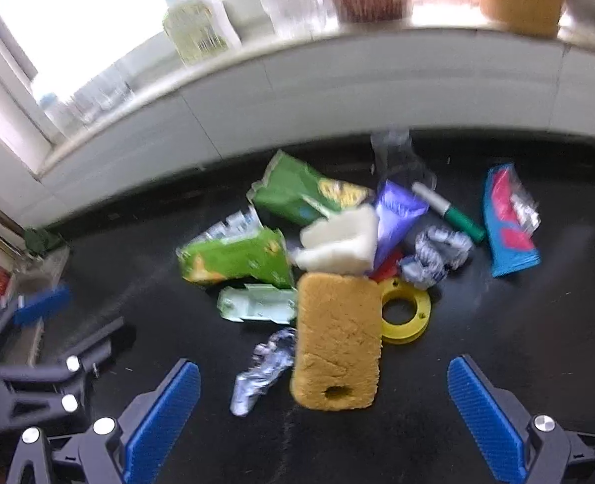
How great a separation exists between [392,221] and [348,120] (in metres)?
0.15

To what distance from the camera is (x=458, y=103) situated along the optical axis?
0.29 m

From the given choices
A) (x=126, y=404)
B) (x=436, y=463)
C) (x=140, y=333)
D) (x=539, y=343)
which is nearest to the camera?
(x=436, y=463)

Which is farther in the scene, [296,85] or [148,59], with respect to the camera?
[148,59]

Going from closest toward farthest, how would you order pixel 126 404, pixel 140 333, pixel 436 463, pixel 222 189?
pixel 436 463, pixel 126 404, pixel 140 333, pixel 222 189

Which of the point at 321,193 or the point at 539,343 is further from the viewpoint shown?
the point at 321,193

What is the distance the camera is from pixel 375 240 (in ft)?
0.76

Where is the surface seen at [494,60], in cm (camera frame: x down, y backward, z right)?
(-20.0, -22.7, 19.6)

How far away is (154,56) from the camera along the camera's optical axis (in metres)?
0.36

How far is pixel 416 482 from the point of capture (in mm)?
168

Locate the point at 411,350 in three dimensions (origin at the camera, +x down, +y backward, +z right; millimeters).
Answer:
(91, -234, 96)

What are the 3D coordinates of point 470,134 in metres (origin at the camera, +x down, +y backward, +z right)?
(-0.134, -0.302, 0.199)

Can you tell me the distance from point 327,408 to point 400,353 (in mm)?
81

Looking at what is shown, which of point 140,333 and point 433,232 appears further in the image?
point 140,333

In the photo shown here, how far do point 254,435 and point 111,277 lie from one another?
35.1 centimetres

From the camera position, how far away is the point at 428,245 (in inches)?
9.71

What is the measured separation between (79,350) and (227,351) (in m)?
0.18

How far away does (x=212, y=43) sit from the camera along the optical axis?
0.30 metres

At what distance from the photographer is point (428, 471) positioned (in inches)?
6.71

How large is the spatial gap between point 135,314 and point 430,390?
0.36m

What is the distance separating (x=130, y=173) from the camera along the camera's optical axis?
1.482ft

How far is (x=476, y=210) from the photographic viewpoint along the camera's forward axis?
0.944 feet

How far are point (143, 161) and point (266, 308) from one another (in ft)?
1.06
